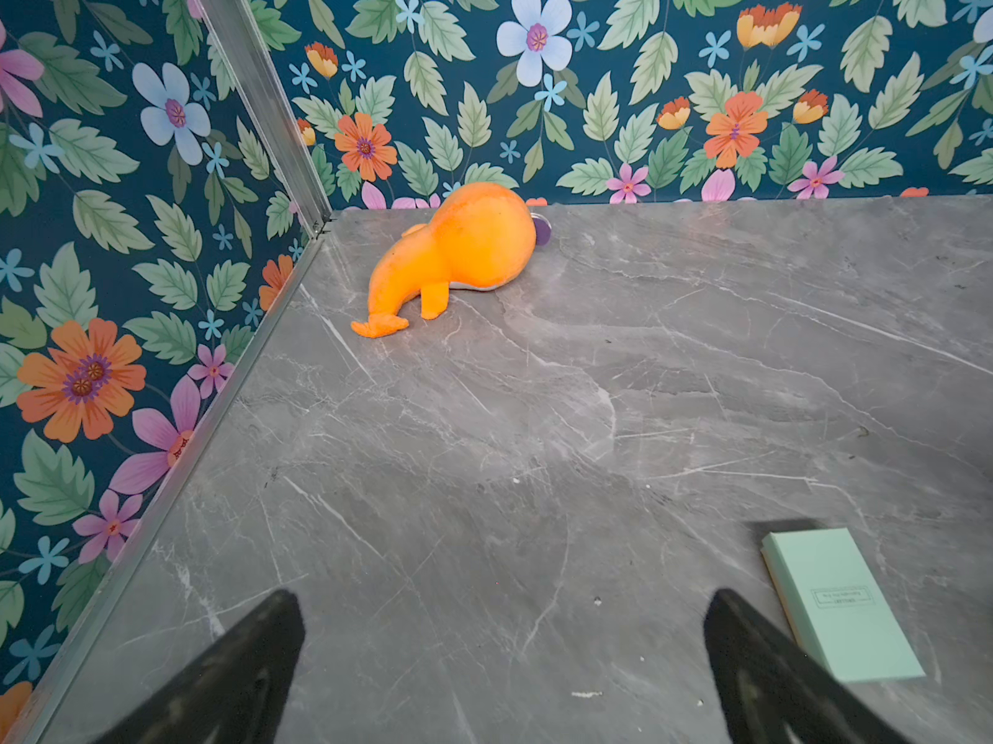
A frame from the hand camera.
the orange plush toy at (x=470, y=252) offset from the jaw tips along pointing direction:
38 cm.
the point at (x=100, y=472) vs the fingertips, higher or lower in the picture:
Higher.
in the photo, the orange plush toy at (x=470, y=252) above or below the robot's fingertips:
Above.
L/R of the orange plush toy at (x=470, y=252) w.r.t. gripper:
Left.
